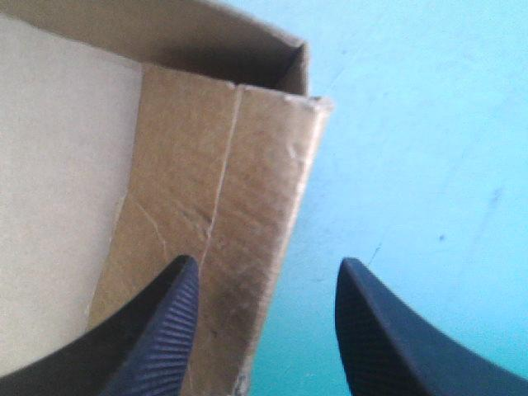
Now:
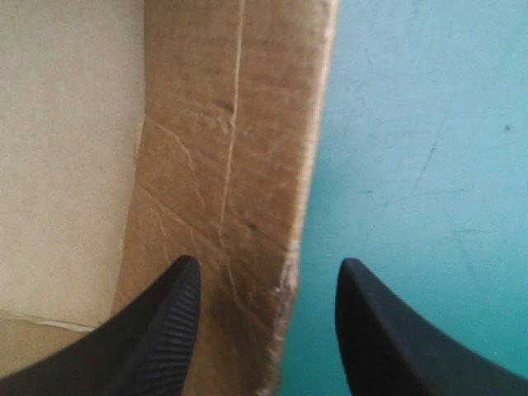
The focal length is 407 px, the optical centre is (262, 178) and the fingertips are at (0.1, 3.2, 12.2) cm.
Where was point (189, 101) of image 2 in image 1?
[171, 197]
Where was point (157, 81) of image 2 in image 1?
[143, 166]
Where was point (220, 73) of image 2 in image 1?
[203, 185]
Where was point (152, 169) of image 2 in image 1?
[127, 246]
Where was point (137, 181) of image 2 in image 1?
[111, 251]
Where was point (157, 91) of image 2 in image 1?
[142, 175]
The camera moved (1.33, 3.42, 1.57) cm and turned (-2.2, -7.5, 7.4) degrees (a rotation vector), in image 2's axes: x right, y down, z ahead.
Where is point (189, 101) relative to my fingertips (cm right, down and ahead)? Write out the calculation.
Match in image 1: (171, 197)
Lens distortion: small
Without the rotation = (171, 197) rotated by (2.2, 7.5, -7.4) degrees = (228, 189)
Disparity in y = 189 − 101 = 88 px
Pixels from centre = 189 − 178 = 11 px
Depth = (focal length × move down − pixels from centre × move ahead) / disparity = (407 × 3.42 − 11 × 1.57) / 88 = (1391.94 − 17.27) / 88 = 1374.67 / 88 = 15.6 cm
Right of the camera = (x − centre x) × depth / focal length = (189 − 262) × 15.6 / 407 = -2.8 cm
Down from the camera = (y − centre y) × depth / focal length = (101 − 178) × 15.6 / 407 = -3.0 cm
Offset = (right, down, depth) − fingertips = (-2.8, -3.0, 15.6) − (0.1, 3.2, 12.2) = (-2.9, -6.2, 3.4) cm
Is that point where the fingertips would close? no
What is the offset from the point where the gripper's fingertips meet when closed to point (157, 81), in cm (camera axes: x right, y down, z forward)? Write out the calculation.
Match in image 1: (143, 166)
Lens distortion: small
Without the rotation = (143, 166) rotated by (2.2, 7.5, -7.4) degrees = (197, 163)
Disparity in y = 163 − 81 = 82 px
Pixels from centre = 163 − 178 = -15 px
Depth = (focal length × move down − pixels from centre × move ahead) / disparity = (407 × 3.42 − (-15) × 1.57) / 82 = (1391.94 − (-23.55)) / 82 = 1415.49 / 82 = 17.3 cm
Right of the camera = (x − centre x) × depth / focal length = (157 − 262) × 17.3 / 407 = -4.5 cm
Down from the camera = (y − centre y) × depth / focal length = (81 − 178) × 17.3 / 407 = -4.1 cm
Offset = (right, down, depth) − fingertips = (-4.5, -4.1, 17.3) − (0.1, 3.2, 12.2) = (-4.6, -7.3, 5.1) cm
Is that point where the fingertips would close? no
